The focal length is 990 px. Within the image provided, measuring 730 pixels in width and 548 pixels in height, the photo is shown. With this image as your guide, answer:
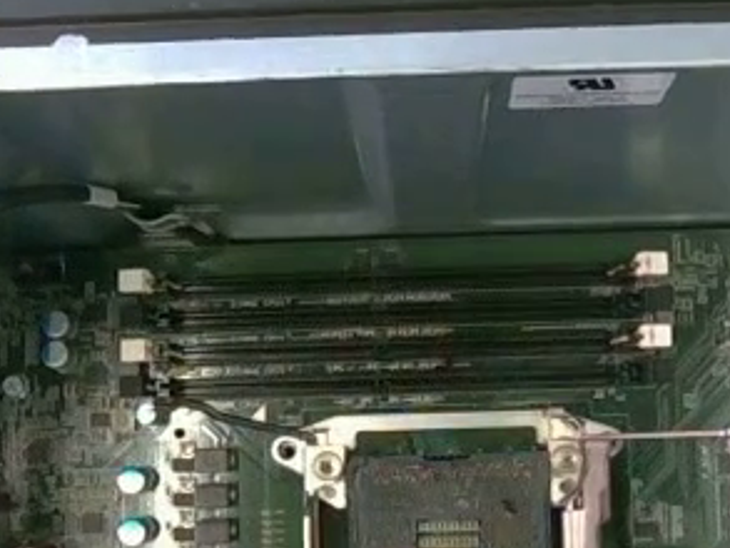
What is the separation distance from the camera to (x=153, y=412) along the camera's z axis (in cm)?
29.0

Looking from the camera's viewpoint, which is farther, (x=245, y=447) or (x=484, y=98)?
(x=245, y=447)

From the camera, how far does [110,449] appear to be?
29.4 cm

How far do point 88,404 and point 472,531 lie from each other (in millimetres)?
120

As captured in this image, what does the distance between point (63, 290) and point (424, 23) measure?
0.609ft

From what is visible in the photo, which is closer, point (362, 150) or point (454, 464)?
point (362, 150)

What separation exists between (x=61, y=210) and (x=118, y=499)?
0.286ft

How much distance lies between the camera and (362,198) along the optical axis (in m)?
0.263

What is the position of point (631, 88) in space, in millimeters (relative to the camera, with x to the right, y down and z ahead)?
(51, -35, 189)

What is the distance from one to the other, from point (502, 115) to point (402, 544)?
0.135m

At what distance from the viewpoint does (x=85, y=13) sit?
0.157m

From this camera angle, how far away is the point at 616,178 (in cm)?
25.0

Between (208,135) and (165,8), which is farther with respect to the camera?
(208,135)

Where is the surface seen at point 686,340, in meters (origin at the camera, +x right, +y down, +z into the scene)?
(0.095, 0.020, 0.289)

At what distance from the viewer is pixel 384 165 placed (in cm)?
23.5

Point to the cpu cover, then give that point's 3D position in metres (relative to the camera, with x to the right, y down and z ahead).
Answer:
(701, 541), at (0.098, 0.078, 0.278)

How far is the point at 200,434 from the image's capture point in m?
0.293

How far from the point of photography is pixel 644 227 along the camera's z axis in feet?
0.966
